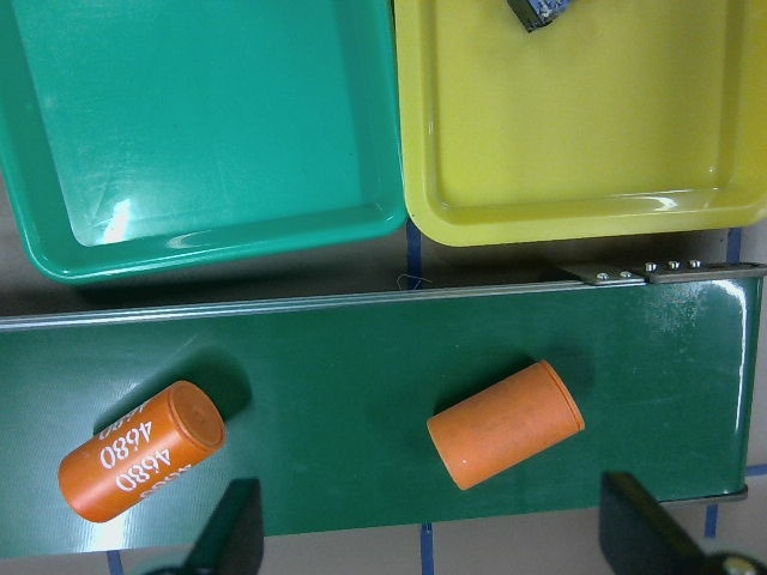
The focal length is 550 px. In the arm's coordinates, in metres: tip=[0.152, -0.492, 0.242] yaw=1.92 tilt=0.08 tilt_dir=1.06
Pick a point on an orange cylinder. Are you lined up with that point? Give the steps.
Orange cylinder: pixel (174, 430)
Going straight down, the gripper lands at: (390, 339)
Error right in the image ~ -0.120 m
Error up in the image ~ -0.038 m
Image right, in the arm's axes = (cos(yaw), sin(yaw)) = (cos(1.92), sin(1.92)) = (-0.342, 0.940)
Image up, in the arm's axes = (-sin(yaw), cos(yaw)) = (-0.940, -0.342)
Move = error right * image right + error up * image up = -0.120 * (-0.342, 0.940) + (-0.038) * (-0.940, -0.342) = (0.077, -0.100) m
New position = tip + move = (0.152, -0.492) + (0.077, -0.100) = (0.229, -0.592) m
Distance to move = sqrt(0.077**2 + (-0.100)**2) = 0.126 m
Lined up (within 0.02 m)? 0.126 >= 0.02, so no
